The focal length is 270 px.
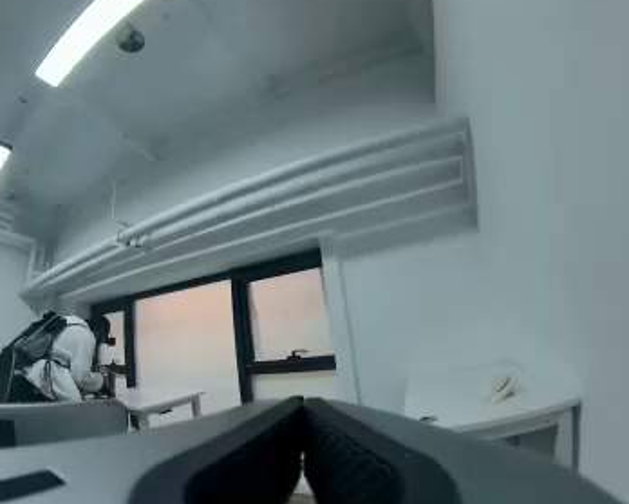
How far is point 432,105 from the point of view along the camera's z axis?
182.4 cm

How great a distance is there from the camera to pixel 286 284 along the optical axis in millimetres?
2300

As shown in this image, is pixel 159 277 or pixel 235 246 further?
pixel 159 277

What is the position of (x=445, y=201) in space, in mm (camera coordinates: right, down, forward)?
(894, -348, 1756)

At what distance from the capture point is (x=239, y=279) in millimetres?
2443

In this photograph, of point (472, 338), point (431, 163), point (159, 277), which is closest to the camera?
point (472, 338)

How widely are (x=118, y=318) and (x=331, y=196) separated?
3.050 meters

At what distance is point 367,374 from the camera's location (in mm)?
1618

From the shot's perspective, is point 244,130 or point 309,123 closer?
point 309,123

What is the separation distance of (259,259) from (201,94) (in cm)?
169.7

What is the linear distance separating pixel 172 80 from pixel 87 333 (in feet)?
7.394

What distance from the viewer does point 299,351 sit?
6.921ft

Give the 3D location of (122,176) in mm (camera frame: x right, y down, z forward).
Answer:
(-2376, -956, 2903)

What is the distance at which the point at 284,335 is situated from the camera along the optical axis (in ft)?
7.190

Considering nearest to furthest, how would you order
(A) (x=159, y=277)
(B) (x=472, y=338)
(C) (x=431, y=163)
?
(B) (x=472, y=338) → (C) (x=431, y=163) → (A) (x=159, y=277)

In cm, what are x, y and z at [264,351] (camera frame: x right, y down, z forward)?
(-42.2, 84.8, 221.7)

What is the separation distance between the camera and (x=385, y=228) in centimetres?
184.9

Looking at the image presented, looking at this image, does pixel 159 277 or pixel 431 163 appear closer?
pixel 431 163

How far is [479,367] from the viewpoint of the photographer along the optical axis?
1.398 meters

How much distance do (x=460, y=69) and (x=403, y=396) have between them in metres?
1.883

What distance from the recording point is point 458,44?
108.8cm

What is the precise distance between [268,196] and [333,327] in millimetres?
980

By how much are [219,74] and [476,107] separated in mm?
2141
